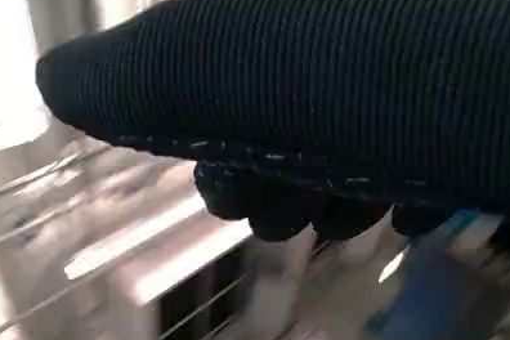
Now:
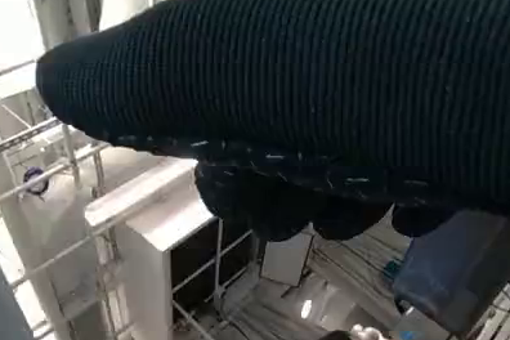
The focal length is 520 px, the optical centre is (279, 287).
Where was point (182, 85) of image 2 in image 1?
on the gripper
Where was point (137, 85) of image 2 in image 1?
on the gripper
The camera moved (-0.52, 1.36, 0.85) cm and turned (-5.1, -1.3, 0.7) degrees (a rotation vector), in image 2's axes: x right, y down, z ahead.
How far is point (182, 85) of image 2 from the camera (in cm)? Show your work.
In image 1: it moves with the camera, so can't triangulate
Estimated depth ≈ 7.2 cm
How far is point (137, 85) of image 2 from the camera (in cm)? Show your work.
In image 1: it moves with the camera, so can't triangulate
Estimated depth ≈ 7.5 cm
